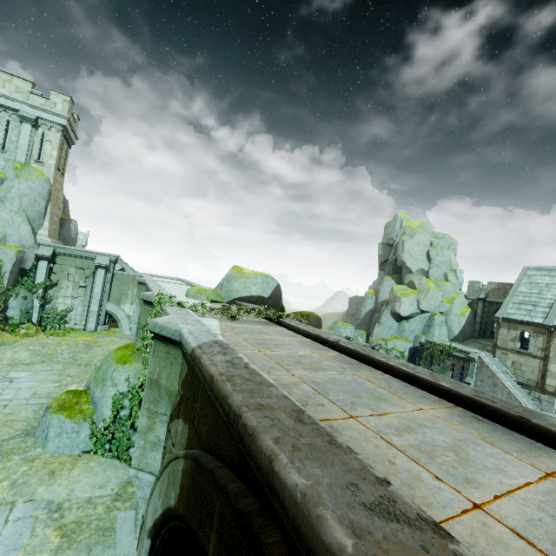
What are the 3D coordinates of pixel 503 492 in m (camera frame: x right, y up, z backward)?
(1.83, -1.74, -2.26)

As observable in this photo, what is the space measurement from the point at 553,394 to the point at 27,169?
4479 cm

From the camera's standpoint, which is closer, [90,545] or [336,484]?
[336,484]

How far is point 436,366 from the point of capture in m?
30.6

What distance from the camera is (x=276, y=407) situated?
2.60m

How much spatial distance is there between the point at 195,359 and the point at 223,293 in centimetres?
980

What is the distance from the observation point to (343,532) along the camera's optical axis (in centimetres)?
135

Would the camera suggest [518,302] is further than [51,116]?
Yes

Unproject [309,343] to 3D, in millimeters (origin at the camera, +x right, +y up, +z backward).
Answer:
(804, -1664, -7051)

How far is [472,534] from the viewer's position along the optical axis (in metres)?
1.77

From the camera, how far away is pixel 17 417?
9805 mm

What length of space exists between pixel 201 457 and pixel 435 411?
3102 millimetres

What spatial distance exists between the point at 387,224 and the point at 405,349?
24287 millimetres

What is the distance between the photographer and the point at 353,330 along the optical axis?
38344mm

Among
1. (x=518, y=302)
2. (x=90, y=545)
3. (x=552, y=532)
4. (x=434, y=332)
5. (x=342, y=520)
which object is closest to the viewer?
(x=342, y=520)

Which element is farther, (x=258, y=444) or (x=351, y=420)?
(x=351, y=420)

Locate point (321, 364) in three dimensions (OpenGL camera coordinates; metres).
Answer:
(0.83, -1.63, -5.25)

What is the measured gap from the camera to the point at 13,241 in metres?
18.2

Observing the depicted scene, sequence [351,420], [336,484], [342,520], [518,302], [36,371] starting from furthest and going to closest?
[518,302]
[36,371]
[351,420]
[336,484]
[342,520]

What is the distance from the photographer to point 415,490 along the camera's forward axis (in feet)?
6.90

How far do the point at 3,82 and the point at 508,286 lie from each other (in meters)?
49.0

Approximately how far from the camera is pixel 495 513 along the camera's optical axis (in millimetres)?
1994

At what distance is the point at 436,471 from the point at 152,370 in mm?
5142
